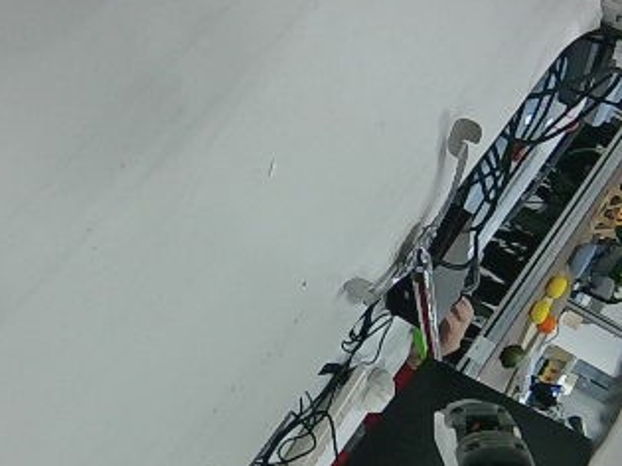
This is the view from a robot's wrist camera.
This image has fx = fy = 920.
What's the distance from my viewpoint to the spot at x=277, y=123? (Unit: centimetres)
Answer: 42.3 cm.
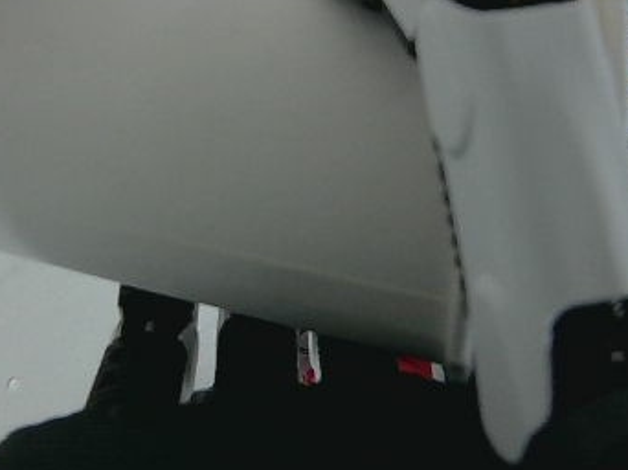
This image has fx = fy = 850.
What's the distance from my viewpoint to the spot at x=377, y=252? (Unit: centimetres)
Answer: 11.4 cm.
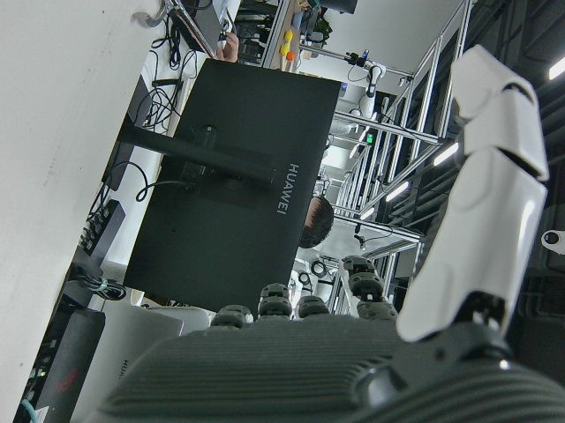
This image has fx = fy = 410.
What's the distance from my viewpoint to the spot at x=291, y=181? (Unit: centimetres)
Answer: 82.3 cm.
